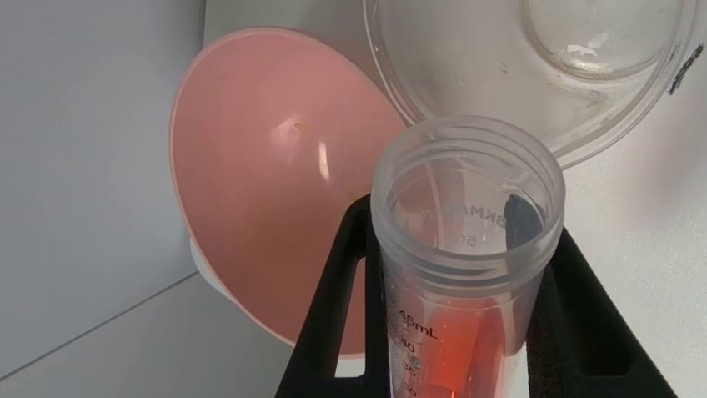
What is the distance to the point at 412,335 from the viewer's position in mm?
103

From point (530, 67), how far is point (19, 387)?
1.198ft

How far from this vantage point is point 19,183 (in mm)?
292

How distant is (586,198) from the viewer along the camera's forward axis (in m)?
0.239

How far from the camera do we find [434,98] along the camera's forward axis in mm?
266

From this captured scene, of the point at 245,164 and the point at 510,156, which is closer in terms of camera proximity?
the point at 510,156

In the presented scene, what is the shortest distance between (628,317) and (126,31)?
0.293 m

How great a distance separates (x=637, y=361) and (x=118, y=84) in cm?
30.3

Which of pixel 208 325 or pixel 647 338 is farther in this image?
pixel 208 325

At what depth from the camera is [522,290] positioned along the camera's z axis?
0.301 feet

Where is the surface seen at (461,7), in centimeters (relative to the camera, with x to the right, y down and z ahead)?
(4.9, -8.5, 24.2)

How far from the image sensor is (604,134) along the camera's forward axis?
0.739 feet

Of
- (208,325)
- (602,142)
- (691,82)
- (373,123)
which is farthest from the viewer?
(208,325)

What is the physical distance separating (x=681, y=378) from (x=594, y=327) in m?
0.207

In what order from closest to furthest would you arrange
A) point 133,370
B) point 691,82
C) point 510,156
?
point 510,156
point 691,82
point 133,370

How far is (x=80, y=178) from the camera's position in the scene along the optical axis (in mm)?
321

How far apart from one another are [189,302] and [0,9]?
11.08 inches

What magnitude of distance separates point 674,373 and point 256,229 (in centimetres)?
22.5

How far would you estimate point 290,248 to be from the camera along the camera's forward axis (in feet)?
0.985

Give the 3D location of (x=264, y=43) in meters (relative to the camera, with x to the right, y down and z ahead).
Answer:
(-0.035, -0.062, 0.224)

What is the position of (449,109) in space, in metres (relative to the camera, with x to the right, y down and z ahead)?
(0.047, -0.043, 0.262)

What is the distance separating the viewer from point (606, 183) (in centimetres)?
23.2
